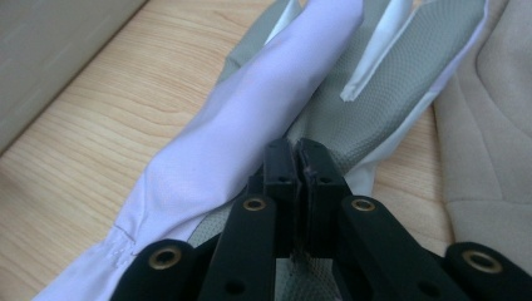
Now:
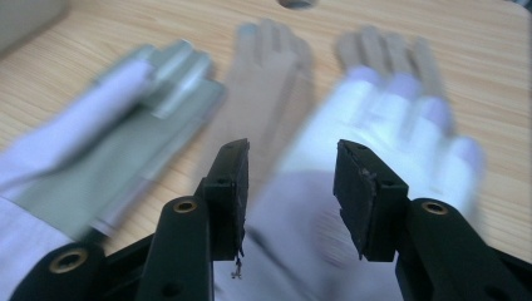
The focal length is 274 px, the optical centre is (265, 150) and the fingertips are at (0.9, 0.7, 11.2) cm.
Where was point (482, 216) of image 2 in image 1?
out of view
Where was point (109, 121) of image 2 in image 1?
[303, 101]
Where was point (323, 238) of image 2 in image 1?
out of view
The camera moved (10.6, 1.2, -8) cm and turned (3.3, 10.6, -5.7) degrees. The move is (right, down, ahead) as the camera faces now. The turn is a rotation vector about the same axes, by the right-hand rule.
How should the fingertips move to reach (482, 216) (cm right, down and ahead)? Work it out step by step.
Same point in image 1: out of view, so can't triangulate
Depth by eye ≈ 18.5 cm
Right of the camera ≈ 14.8 cm
Down from the camera ≈ 4.5 cm
From the fingertips = (right, down, depth) - fingertips = (14.8, 4.5, 18.5) - (0.9, 0.7, 11.2) = (13.9, 3.8, 7.3) cm
Between the fingers? no
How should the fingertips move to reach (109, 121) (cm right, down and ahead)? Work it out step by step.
Same point in image 1: (303, 101)
Lens distortion: small
Without the rotation = (303, 101) rotated by (-3.3, -10.6, 5.7) degrees = (256, 119)
Disparity in x = 256 - 109 = 147 px
Pixels from centre = 256 - 265 = -9 px
Depth = (focal length · move right - pixels from centre · move ahead) / disparity = (274 · 10.6 - (-9) · (-8)) / 147 = (2904.4 - 72) / 147 = 2832.4 / 147 = 19.3 cm
Right of the camera = (x - centre x) · depth / focal length = (109 - 265) · 19.3 / 274 = -11.0 cm
Down from the camera = (y - centre y) · depth / focal length = (121 - 150) · 19.3 / 274 = -2.0 cm
From the fingertips = (right, down, depth) - fingertips = (-11.0, -2.0, 19.3) - (0.9, 0.7, 11.2) = (-11.9, -2.7, 8.1) cm
Between the fingers? no
